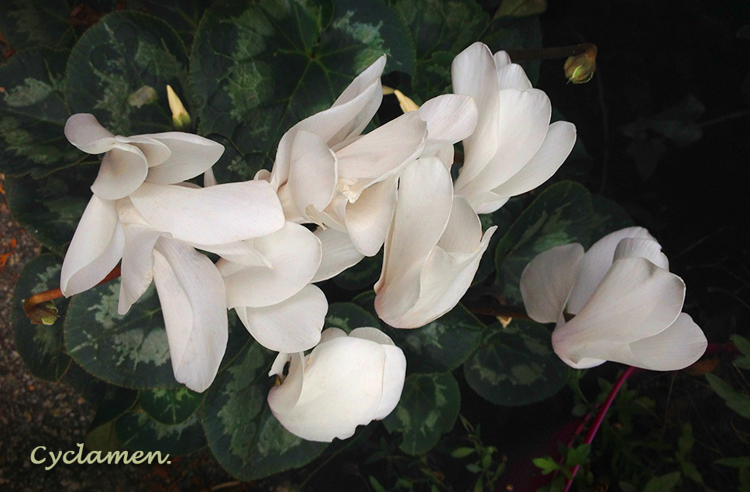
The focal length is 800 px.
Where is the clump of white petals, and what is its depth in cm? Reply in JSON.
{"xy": [165, 235], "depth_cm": 22.7}
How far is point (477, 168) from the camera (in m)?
0.253
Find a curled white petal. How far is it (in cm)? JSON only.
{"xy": [190, 311], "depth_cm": 23.1}
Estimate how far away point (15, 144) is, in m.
0.345
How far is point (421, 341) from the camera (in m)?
0.385
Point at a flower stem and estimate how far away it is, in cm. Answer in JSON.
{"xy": [56, 295], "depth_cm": 28.1}
